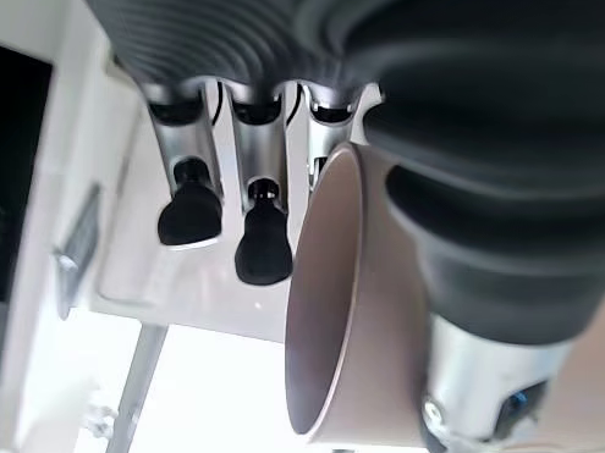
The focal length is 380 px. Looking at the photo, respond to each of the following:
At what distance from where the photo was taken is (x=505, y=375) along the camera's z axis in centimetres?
7.2

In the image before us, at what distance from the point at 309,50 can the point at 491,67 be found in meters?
0.040

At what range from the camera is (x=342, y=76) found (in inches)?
3.84

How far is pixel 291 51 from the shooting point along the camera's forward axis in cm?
8.2

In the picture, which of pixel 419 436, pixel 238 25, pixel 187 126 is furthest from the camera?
pixel 187 126

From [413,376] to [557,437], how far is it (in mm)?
54

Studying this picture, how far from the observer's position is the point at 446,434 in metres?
0.088

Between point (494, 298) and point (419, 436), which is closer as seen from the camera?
point (494, 298)

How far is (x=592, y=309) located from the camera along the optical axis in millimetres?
64

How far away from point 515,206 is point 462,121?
15 mm

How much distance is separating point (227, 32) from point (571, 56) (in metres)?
0.059

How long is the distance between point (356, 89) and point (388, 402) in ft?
0.286

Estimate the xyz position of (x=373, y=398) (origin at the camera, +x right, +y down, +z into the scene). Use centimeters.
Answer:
(1.9, 4.5, 9.4)

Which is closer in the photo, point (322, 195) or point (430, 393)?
point (430, 393)

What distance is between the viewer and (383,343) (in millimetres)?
91

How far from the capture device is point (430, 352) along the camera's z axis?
88 mm

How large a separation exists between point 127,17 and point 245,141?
61 mm

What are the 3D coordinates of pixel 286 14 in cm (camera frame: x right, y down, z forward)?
(-0.2, -3.4, 6.7)

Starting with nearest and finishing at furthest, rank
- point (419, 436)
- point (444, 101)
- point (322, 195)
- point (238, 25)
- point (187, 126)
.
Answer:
point (444, 101) → point (238, 25) → point (419, 436) → point (187, 126) → point (322, 195)

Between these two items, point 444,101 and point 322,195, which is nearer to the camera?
point 444,101

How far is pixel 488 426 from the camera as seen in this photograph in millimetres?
81

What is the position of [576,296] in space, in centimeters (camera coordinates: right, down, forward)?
(4.6, 1.1, 6.0)

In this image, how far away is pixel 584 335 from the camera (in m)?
0.097
